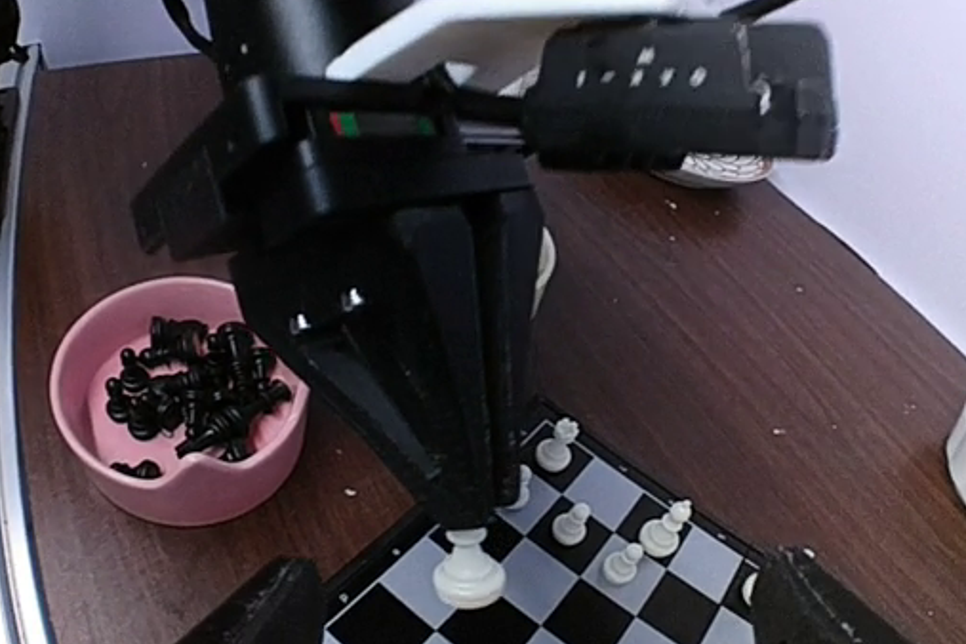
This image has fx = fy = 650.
Is the pink bowl at (197, 486) left or right of the gripper, and by how much? 13.4 centimeters to the left
Along the approach axis, how far is the pink bowl at (197, 486) ahead of the jaws? about 10.3 centimeters
